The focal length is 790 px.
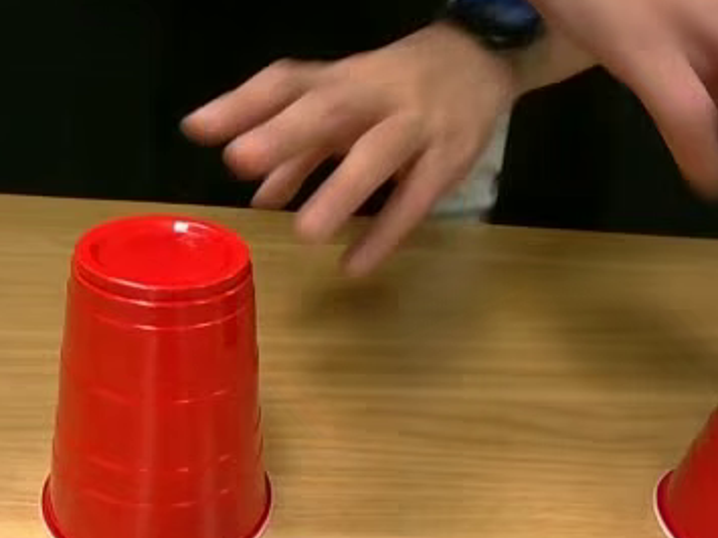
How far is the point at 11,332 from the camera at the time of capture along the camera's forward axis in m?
0.416

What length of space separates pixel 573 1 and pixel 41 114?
435 millimetres

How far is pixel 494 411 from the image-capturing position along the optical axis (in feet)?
1.362

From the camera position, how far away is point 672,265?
2.074ft

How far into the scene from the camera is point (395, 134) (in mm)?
364

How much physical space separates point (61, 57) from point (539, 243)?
0.392 metres

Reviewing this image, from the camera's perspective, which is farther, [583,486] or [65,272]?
[65,272]

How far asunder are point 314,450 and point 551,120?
0.397 metres

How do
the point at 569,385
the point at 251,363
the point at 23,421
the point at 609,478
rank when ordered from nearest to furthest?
1. the point at 251,363
2. the point at 23,421
3. the point at 609,478
4. the point at 569,385

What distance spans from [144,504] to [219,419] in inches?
1.67

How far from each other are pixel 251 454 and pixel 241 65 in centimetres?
38.7

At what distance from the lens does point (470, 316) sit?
51.0 cm

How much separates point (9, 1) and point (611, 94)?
1.521 ft

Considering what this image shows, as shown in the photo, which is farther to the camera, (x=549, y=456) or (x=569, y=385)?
(x=569, y=385)

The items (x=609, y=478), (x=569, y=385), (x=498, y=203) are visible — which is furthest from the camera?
(x=498, y=203)

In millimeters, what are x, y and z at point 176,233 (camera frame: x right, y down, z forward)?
(-67, -13, 288)

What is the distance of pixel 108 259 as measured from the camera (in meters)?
0.263

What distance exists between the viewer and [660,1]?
301 mm

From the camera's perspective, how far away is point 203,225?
297 millimetres

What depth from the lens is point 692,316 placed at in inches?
21.91

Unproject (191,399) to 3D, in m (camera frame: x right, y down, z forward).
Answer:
(-0.059, 0.046, 0.270)

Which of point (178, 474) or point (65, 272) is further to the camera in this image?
point (65, 272)

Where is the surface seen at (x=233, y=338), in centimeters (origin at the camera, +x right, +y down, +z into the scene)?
(-4.4, 2.4, 27.3)
